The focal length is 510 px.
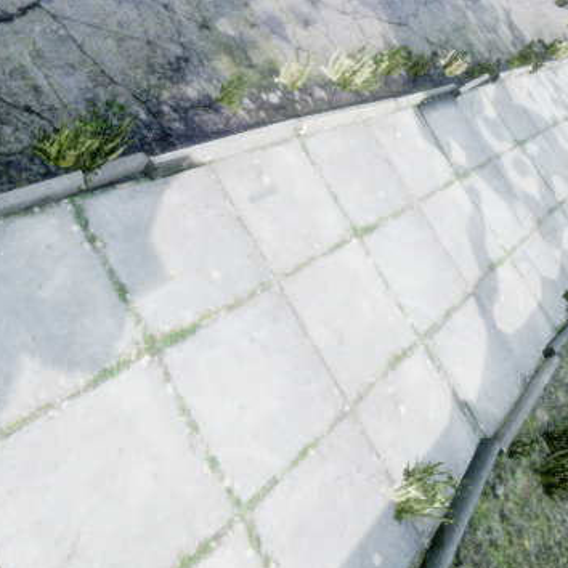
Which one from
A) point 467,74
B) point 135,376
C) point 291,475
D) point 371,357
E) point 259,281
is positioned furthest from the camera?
point 467,74

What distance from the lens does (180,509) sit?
2842 millimetres

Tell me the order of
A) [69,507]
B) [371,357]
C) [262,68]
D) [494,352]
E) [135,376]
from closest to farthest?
[69,507] < [135,376] < [371,357] < [262,68] < [494,352]

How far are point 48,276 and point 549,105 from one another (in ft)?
27.5

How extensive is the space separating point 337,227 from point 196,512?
2272 millimetres

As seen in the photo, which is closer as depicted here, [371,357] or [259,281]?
[259,281]

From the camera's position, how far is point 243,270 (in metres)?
3.55

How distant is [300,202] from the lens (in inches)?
160

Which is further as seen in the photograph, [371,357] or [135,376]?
[371,357]

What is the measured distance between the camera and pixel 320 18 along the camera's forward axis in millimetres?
5181

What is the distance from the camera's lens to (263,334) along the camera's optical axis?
137 inches

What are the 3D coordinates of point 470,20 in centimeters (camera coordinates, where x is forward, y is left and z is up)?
(760, -305, 430)

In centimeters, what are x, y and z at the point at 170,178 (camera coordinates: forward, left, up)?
(348, 76, 73)

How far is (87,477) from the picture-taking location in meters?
2.67

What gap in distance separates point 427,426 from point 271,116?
276 cm

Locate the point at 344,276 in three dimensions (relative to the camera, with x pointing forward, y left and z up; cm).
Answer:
(405, -48, 8)

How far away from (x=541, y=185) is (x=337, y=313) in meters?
4.52

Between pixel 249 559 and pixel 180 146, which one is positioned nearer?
pixel 249 559

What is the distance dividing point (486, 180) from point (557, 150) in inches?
103

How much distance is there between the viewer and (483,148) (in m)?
6.13

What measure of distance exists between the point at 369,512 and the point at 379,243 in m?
2.04

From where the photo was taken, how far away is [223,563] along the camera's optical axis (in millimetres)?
2901

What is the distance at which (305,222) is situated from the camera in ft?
13.2
